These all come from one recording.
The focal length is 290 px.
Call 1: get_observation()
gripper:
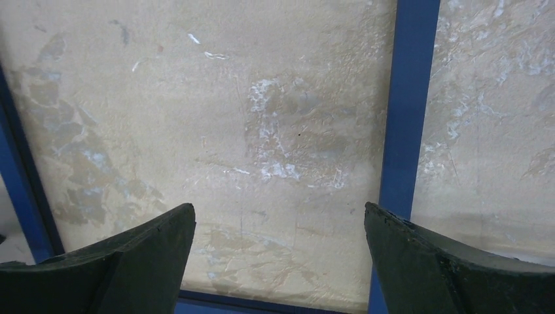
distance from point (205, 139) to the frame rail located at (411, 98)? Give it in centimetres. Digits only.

14.6

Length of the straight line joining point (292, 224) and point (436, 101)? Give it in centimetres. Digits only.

13.5

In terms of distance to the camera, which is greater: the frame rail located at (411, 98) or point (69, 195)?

point (69, 195)

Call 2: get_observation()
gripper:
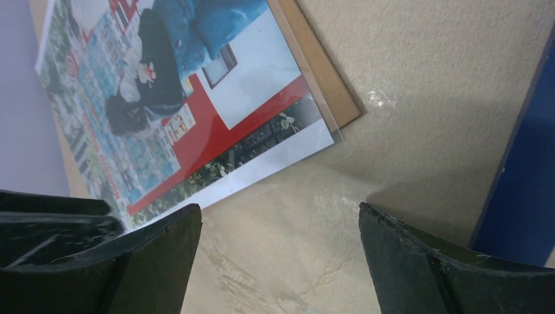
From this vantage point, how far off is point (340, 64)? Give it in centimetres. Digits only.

14.2

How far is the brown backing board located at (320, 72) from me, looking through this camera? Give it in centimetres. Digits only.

14.6

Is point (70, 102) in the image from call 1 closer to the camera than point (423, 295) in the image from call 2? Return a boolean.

False

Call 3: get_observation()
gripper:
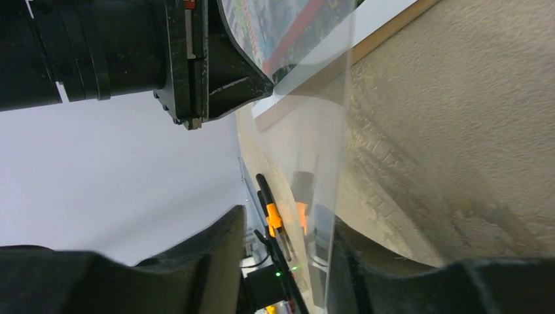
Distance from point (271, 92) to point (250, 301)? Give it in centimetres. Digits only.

35.4

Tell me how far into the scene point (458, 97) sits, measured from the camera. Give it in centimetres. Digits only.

9.4

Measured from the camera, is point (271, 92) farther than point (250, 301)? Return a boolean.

False

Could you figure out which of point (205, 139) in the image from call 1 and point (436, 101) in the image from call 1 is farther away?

point (205, 139) in the image from call 1

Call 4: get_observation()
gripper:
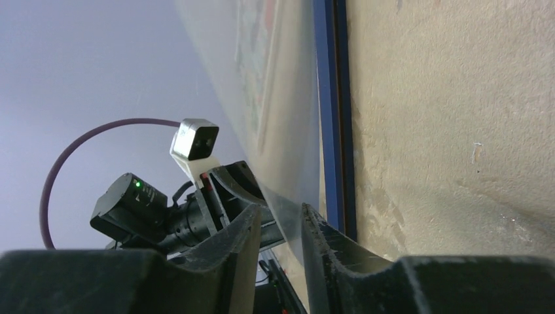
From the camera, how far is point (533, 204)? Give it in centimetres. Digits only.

10.1

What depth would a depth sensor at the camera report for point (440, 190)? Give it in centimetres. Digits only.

14.2

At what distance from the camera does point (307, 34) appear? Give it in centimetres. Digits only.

28.2

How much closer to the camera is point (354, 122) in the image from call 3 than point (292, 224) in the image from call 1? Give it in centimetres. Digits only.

6.8

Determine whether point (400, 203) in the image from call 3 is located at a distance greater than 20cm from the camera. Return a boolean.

False

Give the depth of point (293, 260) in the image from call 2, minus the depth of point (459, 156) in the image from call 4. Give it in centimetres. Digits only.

6.8

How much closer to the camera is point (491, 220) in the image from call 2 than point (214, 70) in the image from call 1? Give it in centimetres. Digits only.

7.9

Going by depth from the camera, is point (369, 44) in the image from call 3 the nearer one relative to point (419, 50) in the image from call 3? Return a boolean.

False

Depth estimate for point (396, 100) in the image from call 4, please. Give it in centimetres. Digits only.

16.5

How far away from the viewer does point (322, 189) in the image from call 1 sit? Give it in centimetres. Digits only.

21.2

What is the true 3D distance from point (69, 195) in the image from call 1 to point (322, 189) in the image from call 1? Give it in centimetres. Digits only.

23.6

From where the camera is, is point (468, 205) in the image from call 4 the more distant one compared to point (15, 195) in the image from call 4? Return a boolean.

False

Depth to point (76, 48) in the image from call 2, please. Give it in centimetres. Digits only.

32.0

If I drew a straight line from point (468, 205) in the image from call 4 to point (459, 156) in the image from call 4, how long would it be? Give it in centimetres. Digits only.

2.2

